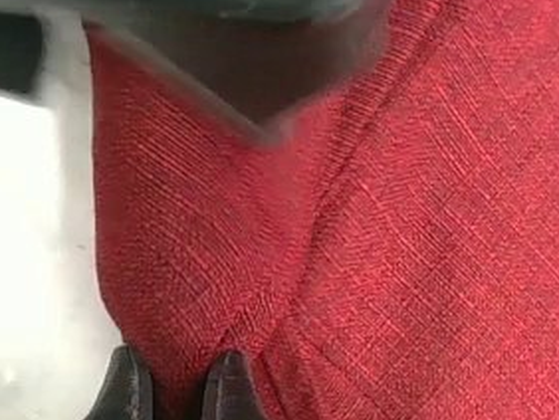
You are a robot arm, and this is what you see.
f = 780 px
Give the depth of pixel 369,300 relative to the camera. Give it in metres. Its depth is about 0.167 metres.
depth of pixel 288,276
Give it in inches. 6.2 inches.
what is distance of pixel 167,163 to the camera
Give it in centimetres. It's roughly 14.1 centimetres from the lens.
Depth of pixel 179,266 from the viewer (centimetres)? 13.8 centimetres or so.
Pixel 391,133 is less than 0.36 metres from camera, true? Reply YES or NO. YES
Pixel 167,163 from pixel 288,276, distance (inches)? Around 1.4 inches.
